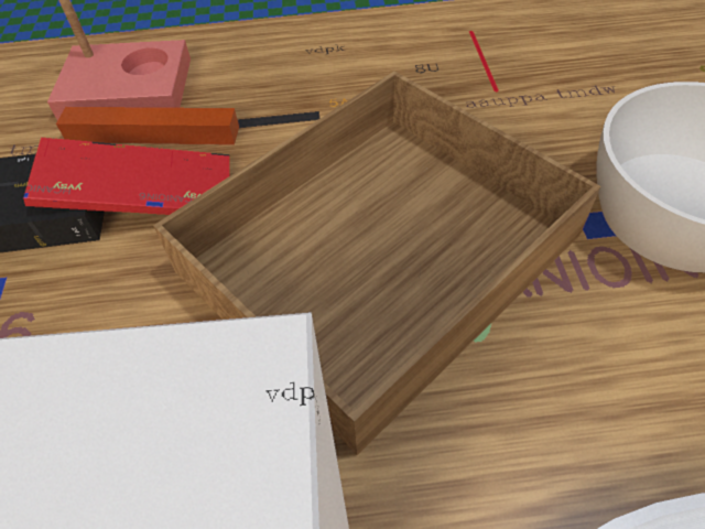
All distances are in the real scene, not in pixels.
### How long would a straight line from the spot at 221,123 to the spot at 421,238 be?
15.0 cm

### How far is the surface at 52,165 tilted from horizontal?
16 degrees

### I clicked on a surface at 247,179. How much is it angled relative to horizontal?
90 degrees

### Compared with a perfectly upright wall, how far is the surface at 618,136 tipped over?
14 degrees

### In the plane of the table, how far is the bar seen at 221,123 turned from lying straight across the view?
4 degrees

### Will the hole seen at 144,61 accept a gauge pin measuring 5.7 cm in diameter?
No

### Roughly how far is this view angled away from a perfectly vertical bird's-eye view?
37 degrees

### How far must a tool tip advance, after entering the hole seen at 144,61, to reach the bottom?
1.1 cm

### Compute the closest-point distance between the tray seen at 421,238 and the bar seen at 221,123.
5.9 cm

